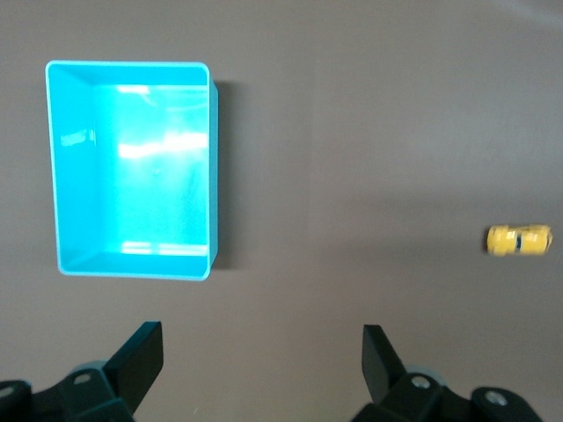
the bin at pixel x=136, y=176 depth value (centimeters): 61
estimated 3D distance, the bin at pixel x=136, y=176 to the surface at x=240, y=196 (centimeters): 19
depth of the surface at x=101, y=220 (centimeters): 62
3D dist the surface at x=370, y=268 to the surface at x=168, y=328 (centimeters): 40
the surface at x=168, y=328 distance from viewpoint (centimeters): 64
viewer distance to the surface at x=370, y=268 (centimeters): 62
